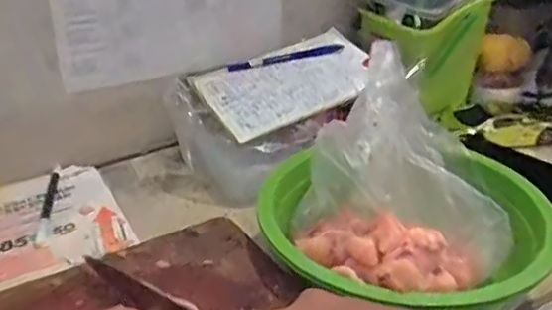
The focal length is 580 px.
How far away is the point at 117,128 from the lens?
699mm

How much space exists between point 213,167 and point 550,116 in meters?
0.462

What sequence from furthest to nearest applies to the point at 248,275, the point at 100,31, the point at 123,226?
the point at 100,31, the point at 123,226, the point at 248,275

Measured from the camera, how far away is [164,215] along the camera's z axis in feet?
2.009

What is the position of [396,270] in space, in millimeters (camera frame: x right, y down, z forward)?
(84, 80, 402)

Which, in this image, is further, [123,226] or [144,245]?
[123,226]

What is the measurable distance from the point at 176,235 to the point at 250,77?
0.263 metres

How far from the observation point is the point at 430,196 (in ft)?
1.467

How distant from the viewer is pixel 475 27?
0.734m

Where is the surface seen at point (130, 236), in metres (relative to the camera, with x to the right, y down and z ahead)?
(-0.144, 0.081, 0.574)

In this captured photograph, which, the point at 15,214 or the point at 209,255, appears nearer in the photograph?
the point at 209,255

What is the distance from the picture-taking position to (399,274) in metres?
0.402

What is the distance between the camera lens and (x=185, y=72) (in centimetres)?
71.4

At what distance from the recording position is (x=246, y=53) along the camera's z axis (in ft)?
2.433

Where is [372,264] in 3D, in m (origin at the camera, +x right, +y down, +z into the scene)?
(0.070, 0.080, 0.421)

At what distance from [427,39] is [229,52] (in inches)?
9.73

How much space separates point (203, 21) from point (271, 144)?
0.195 meters

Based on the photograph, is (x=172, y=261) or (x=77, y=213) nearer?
(x=172, y=261)

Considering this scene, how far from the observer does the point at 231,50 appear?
73.6 centimetres

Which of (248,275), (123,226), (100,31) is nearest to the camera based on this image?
(248,275)

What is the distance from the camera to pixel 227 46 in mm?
733

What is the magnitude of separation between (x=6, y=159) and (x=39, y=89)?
0.095m

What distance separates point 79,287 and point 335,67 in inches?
15.44
